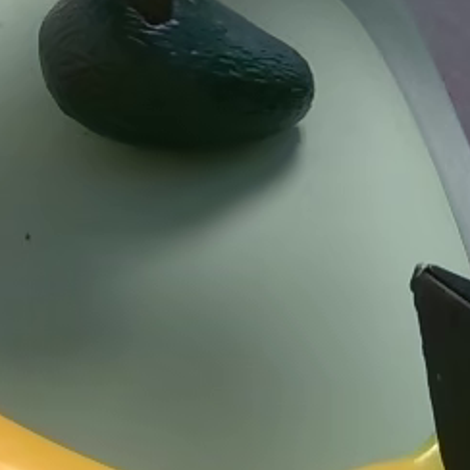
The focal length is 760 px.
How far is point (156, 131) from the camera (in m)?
0.253
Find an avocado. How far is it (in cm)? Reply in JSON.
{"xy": [203, 79], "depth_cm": 24.2}
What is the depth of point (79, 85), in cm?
24.3
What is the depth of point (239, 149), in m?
0.271
